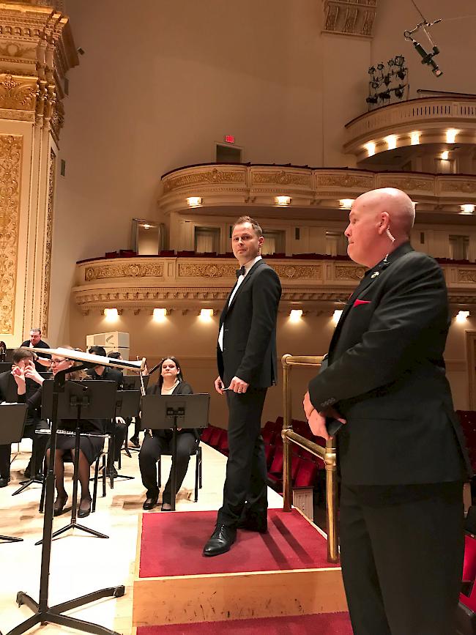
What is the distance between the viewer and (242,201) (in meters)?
13.6

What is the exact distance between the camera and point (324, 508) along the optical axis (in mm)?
8812

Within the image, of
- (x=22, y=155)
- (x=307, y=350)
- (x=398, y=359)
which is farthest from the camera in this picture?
(x=307, y=350)

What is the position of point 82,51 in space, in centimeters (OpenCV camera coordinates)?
(-395, -674, 1329)

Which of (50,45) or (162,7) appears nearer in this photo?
(50,45)

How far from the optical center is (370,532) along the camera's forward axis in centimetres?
132

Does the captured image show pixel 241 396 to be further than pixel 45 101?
No

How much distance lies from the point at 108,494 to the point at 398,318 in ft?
14.2

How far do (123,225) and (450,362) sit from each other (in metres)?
9.32

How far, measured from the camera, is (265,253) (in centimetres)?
1495

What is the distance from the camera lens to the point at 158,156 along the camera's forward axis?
1428 centimetres

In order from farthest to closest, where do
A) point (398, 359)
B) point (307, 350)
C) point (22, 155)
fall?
point (307, 350)
point (22, 155)
point (398, 359)

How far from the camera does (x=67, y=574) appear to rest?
10.00 ft

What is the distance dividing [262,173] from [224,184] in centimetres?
103

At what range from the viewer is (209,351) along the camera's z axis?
13.0 m

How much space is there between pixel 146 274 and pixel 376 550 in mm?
11392

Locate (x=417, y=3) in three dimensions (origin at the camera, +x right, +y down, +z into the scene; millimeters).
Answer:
(5501, -9614, 16031)

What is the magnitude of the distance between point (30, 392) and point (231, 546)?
12.4 ft

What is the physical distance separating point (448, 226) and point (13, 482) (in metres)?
13.9

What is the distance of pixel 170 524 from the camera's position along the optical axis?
2777mm

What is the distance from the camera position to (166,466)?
6324mm

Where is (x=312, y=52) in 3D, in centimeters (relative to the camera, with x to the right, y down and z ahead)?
(220, -784, 1548)
